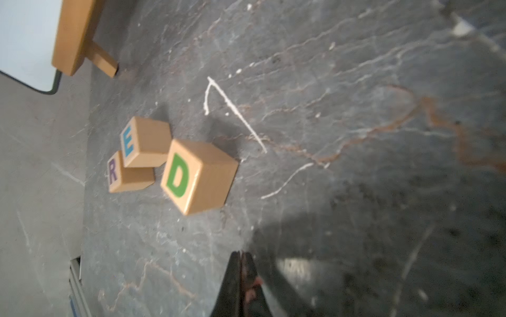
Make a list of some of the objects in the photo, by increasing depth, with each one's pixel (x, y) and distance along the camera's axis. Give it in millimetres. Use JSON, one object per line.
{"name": "wooden letter block", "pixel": [198, 176], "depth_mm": 87}
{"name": "wooden letter block", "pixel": [145, 142], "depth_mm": 134}
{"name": "wooden letter block", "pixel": [121, 178], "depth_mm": 149}

